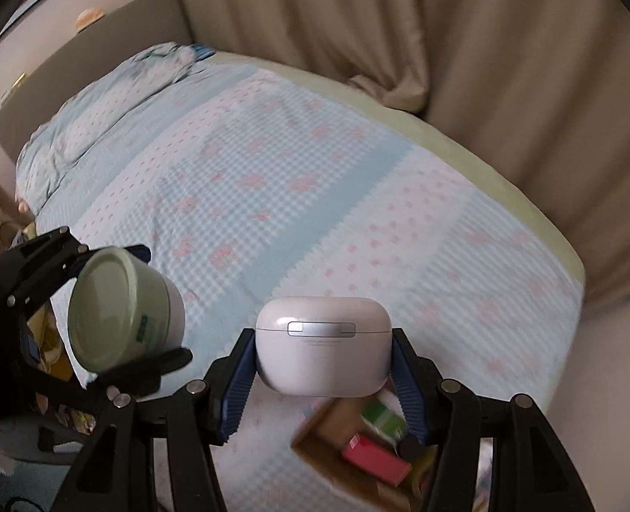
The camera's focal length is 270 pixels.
[request] Compared with the spot at pixel (x=206, y=331), is the spot at pixel (x=138, y=153) closer to the camera? True or false?
[reply] False.
[request] Range to the spot at pixel (x=100, y=228)?
[reply] 479 mm.
[request] Please report the distance between the lens and the spot at pixel (x=384, y=116).
[reply] 562 mm.
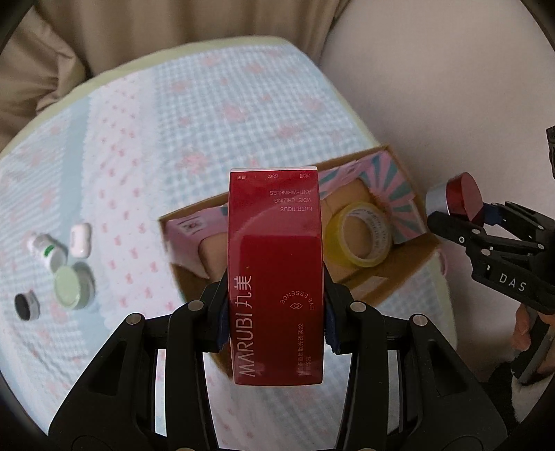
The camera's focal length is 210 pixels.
[request] Compared with the spot at pixel (x=97, y=207), is the spot at pixel (x=259, y=334) closer to the camera? True or false?
[reply] True.
[request] Range to the spot at pixel (x=280, y=45)?
[reply] 431 mm.
[request] Please report the distance between the lens and the spot at pixel (x=310, y=156).
[reply] 326 mm.
